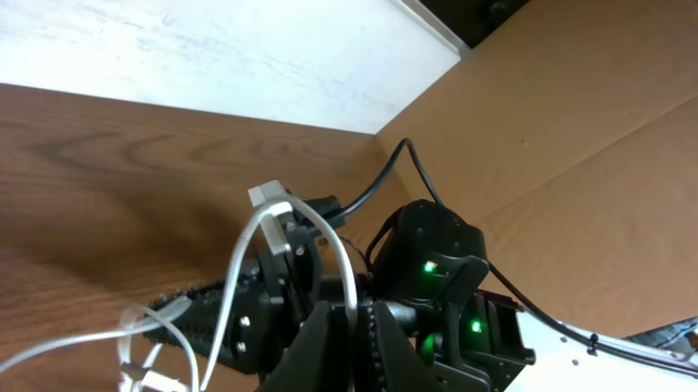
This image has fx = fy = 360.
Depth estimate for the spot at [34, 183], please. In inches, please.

16.0 inches

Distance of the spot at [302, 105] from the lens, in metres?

0.822 metres

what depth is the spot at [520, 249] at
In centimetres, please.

95.6 centimetres

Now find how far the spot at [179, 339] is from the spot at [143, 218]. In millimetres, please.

309 millimetres

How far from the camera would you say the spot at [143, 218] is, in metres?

0.475 metres

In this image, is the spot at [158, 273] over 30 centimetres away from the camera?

yes

